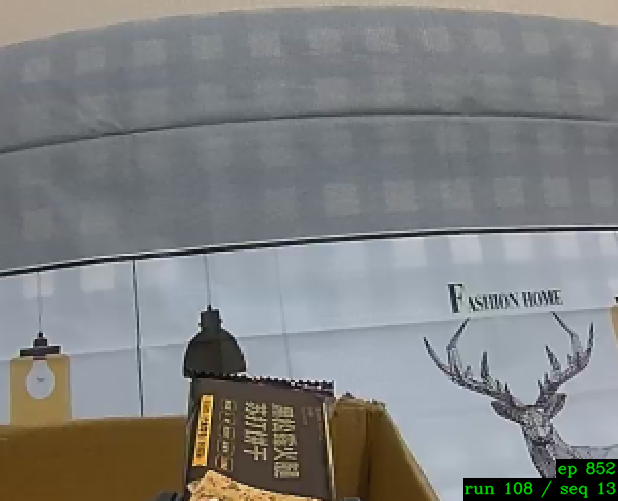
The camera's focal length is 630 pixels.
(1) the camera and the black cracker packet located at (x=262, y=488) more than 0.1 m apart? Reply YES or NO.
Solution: YES
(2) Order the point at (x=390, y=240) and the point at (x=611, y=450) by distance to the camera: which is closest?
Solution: the point at (x=611, y=450)
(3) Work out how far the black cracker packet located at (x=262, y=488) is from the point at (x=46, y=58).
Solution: 0.606 m
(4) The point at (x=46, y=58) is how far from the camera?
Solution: 0.612 m
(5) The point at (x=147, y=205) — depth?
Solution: 0.608 m
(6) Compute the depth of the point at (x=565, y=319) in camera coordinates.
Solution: 0.622 m
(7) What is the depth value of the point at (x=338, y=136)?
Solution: 0.636 m
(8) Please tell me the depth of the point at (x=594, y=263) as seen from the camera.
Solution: 0.648 m
